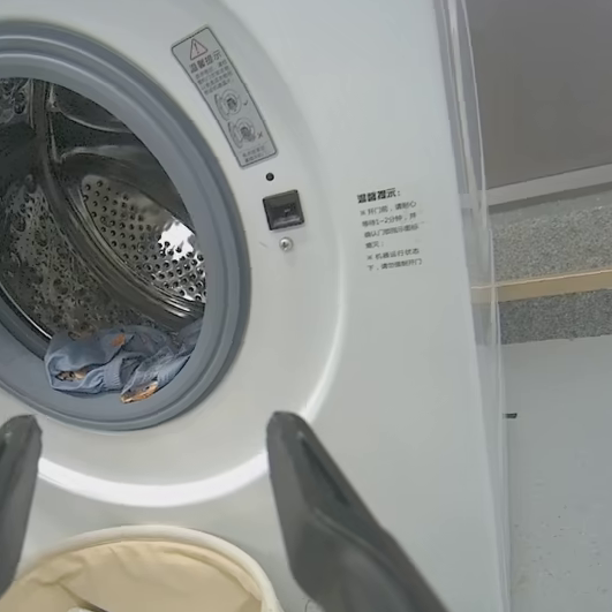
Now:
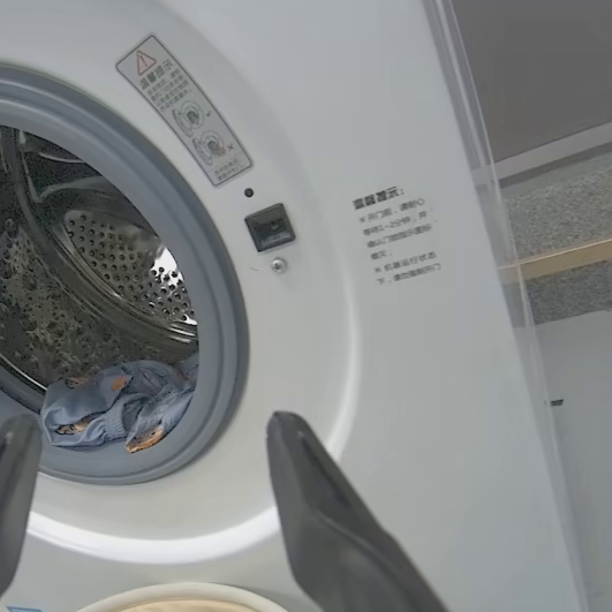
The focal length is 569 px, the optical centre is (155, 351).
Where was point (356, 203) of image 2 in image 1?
[360, 198]
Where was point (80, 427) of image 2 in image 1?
[79, 375]
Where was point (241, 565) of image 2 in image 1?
[212, 513]
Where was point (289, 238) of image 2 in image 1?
[299, 221]
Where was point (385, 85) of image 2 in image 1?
[399, 101]
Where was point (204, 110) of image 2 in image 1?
[242, 99]
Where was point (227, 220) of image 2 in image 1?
[247, 199]
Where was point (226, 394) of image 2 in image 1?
[220, 358]
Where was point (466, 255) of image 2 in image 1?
[445, 254]
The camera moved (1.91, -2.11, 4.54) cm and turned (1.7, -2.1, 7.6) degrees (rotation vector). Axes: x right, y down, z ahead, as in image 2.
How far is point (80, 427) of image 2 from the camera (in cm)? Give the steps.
Same point in image 1: (79, 375)
Lens distortion: small
Without the rotation = (79, 375) rotated by (-1.7, 2.1, -7.6) degrees = (105, 400)
Parallax in y = 400 - 427 = -27 px
Pixels from centre = 400 - 351 = 49 px
Depth = (focal length * move down - pixels from centre * move ahead) / parallax = (569 * (-2.11) - 49 * 4.54) / (-27) = (-1200.59 - 222.46) / (-27) = -1423.05 / (-27) = 52.7 cm
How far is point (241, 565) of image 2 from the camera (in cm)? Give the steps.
Same point in image 1: (212, 513)
Lens distortion: small
Without the rotation = (212, 513) rotated by (-1.7, 2.1, -7.6) degrees = (256, 522)
Parallax in y = 522 - 565 = -43 px
Pixels from centre = 522 - 351 = 171 px
Depth = (focal length * move down - pixels from centre * move ahead) / parallax = (569 * (-2.11) - 171 * 4.54) / (-43) = (-1200.59 - 776.34) / (-43) = -1976.93 / (-43) = 46.0 cm
